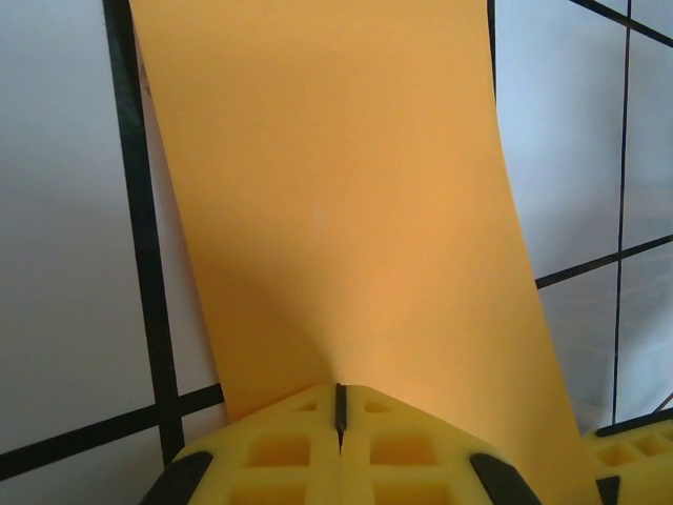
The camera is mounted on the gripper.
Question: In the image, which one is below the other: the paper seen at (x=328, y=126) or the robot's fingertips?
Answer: The robot's fingertips

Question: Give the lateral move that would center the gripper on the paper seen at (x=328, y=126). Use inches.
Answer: Left: 0.1 inches

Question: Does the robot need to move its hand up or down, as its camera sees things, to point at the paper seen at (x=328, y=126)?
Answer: Up

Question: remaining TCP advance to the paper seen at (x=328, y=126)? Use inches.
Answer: 0.9 inches

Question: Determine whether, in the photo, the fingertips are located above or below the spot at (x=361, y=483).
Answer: Above

